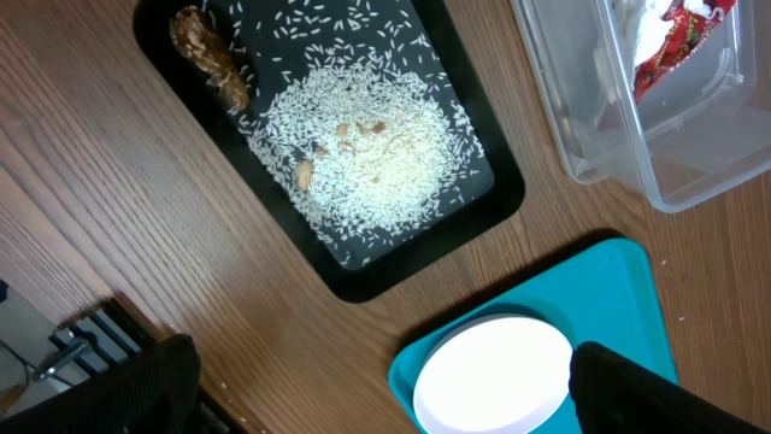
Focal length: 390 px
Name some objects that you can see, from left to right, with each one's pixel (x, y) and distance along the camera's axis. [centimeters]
1. black tray: [152, 17]; 24.7 cm
2. almond: [305, 169]; 32.4 cm
3. blue tray: [605, 294]; 43.5 cm
4. red plastic wrapper: [690, 29]; 29.8 cm
5. clear plastic container: [704, 130]; 34.5 cm

